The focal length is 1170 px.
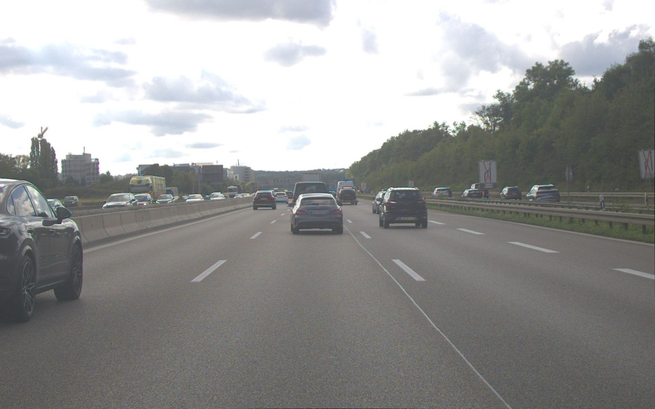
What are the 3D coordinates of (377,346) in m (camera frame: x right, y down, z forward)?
(0.49, 1.36, 10.89)

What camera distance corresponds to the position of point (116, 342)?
1151 cm

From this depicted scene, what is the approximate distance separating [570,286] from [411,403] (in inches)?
376

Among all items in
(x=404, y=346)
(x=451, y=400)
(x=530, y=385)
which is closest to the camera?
(x=451, y=400)

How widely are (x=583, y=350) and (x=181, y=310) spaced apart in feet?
18.5

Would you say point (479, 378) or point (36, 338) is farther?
point (36, 338)

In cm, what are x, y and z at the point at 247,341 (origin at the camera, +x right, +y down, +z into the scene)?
(-76, 136, 1137)

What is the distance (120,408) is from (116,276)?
12.2m

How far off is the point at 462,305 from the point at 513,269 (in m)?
6.42

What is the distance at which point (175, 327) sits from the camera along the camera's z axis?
494 inches

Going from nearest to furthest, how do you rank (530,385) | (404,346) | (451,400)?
1. (451,400)
2. (530,385)
3. (404,346)

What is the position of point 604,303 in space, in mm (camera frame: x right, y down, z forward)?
(3503, 1290, 14676)

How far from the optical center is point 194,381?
9018mm

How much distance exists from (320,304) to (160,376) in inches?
221

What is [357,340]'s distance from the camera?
11.4 metres

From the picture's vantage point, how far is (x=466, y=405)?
794 centimetres

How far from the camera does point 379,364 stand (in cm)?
997

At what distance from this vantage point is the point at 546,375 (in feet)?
30.7

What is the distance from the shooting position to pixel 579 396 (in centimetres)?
848

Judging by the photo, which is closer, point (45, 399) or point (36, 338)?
point (45, 399)

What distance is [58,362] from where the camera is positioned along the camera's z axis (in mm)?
10117

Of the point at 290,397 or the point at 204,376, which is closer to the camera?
the point at 290,397

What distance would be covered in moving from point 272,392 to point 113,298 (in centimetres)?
792
